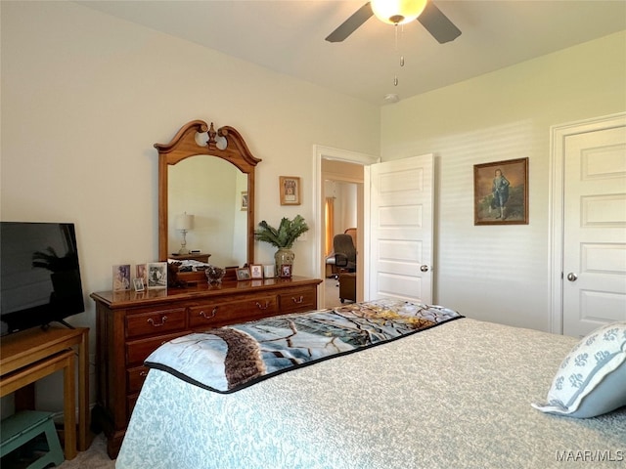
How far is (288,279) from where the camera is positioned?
3012 millimetres

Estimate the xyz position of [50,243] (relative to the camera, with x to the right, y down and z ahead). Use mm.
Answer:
(-1452, 51, 2029)

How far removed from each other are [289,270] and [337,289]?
14.8 ft

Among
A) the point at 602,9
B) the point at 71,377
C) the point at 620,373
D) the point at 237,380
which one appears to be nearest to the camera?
the point at 620,373

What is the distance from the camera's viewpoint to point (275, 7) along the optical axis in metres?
2.38

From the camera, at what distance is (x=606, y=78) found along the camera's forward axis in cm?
278

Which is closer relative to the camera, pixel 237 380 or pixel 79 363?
pixel 237 380

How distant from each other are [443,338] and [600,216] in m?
2.11

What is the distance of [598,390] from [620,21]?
2.87 metres

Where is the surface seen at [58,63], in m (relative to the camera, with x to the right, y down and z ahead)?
(-1.58, -1.06, 2.28)

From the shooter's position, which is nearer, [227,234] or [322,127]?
[227,234]

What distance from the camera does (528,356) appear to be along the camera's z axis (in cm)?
139

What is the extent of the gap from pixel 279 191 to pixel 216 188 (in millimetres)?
635

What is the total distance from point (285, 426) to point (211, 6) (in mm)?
2520

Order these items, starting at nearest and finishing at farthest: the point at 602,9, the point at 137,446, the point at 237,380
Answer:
the point at 237,380
the point at 137,446
the point at 602,9

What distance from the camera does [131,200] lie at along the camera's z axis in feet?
8.43

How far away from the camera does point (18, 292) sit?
183 centimetres

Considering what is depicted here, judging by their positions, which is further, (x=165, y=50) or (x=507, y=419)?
(x=165, y=50)

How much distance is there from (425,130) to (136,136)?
282 centimetres

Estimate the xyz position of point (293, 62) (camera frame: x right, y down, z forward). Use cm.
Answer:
(-16, -149, 317)

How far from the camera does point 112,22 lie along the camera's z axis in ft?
8.14

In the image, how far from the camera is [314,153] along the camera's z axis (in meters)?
3.67

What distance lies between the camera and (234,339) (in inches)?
55.7
